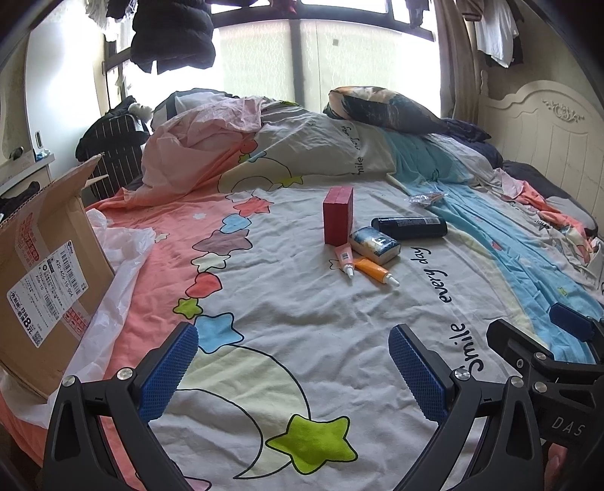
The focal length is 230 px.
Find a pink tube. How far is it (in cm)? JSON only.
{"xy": [344, 260], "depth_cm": 28.7}
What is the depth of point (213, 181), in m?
0.54
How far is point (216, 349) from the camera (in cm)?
20.8
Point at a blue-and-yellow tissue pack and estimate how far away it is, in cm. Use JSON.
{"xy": [375, 244], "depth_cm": 29.0}
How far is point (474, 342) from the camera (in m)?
0.18
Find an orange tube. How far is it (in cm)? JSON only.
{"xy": [374, 271], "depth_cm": 26.9}
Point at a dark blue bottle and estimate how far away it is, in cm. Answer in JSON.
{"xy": [410, 227], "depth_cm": 32.4}
